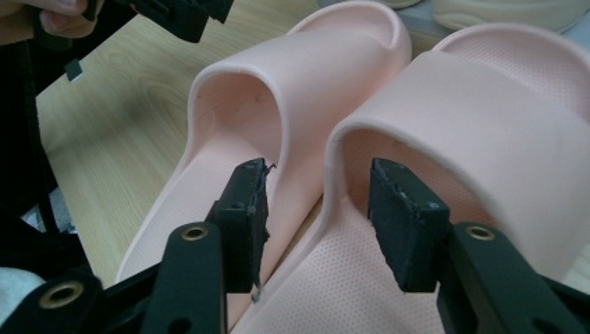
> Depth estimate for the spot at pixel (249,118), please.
approximately 22.1 cm
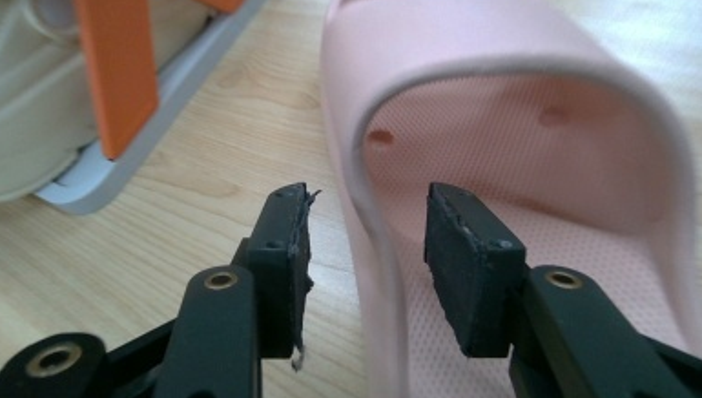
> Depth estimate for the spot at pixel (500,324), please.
approximately 7.7 cm
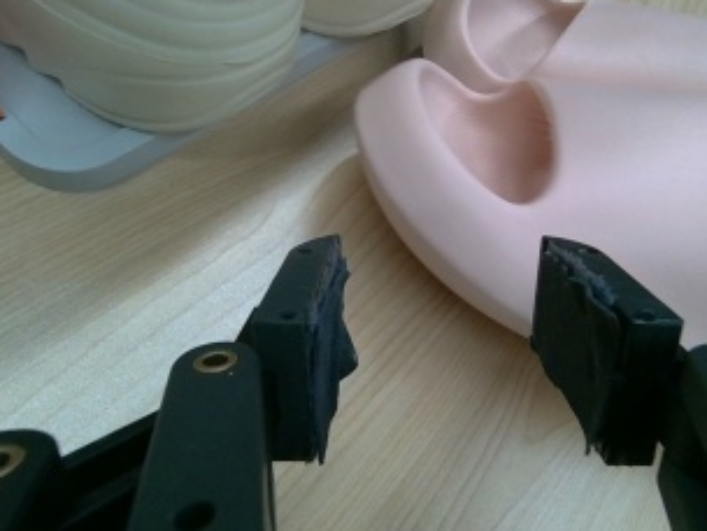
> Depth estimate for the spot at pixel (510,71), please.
approximately 22.2 cm
